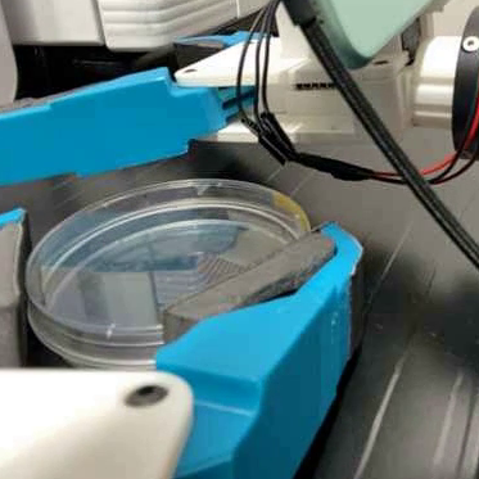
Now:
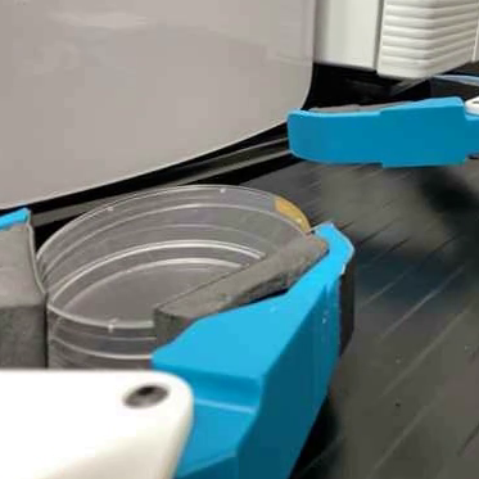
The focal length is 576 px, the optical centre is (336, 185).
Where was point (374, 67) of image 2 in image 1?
[101, 40]
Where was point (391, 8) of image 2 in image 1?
out of view
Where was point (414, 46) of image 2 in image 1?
[141, 10]
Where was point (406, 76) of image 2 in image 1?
[143, 46]
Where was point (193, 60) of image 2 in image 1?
out of view
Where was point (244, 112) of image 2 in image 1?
out of view
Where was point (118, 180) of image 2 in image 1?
out of view
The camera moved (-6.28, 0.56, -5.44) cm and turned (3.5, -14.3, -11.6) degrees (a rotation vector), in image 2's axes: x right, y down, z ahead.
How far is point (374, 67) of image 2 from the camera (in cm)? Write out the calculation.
Match in image 1: (101, 40)
Lens distortion: small
Without the rotation = (101, 40) rotated by (-3.5, 14.3, 11.6) degrees = (285, 57)
Shift in x = 285 - 374 = -89 px
Pixels from centre = 285 - 336 = -51 px
Depth = (focal length · move right - pixels from centre · move ahead) / shift = (576 · (-6.28) - (-51) · (-5.44)) / (-89) = (-3617.28 - 277.44) / (-89) = -3894.72 / (-89) = 43.8 cm
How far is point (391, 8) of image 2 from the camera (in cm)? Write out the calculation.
Match in image 1: out of view, so can't triangulate
Depth ≈ 41.9 cm
